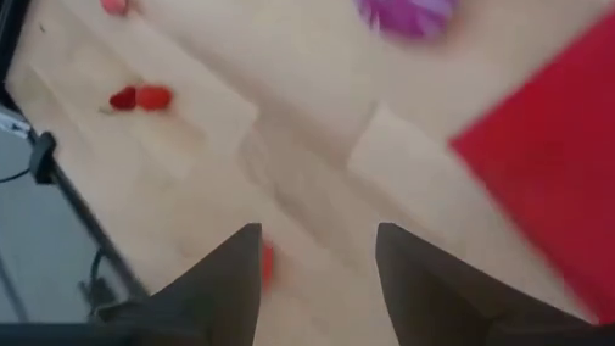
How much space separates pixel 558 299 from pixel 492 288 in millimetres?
152

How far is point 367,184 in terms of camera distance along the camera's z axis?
0.794ft

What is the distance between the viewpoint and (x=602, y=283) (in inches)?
6.58

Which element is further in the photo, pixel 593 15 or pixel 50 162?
pixel 50 162

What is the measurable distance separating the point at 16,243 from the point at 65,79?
7.517 feet

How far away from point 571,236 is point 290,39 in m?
0.202

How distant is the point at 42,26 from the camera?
46.9 centimetres

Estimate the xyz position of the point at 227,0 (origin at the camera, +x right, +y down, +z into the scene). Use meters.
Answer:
(-0.064, -0.137, 0.308)

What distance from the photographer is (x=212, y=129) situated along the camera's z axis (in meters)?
0.311

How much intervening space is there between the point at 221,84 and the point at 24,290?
8.002 ft

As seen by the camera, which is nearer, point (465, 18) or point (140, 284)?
point (465, 18)

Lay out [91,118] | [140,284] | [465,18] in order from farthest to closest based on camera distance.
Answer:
[91,118] → [140,284] → [465,18]

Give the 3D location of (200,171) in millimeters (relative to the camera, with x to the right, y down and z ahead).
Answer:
(-87, -2, 317)

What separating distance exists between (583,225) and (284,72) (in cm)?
19.4

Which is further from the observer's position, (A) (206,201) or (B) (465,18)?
(A) (206,201)

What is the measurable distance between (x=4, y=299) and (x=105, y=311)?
2.606 meters

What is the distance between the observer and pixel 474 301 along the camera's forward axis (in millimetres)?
66

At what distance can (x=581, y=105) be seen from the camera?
0.173 metres

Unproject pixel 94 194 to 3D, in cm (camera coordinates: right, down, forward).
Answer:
(-22.0, 2.2, 39.5)

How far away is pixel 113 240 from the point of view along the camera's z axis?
375mm

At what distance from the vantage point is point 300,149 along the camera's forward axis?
268 mm

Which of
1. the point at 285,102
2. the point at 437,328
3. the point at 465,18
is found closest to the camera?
the point at 437,328

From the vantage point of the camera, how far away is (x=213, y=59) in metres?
0.313
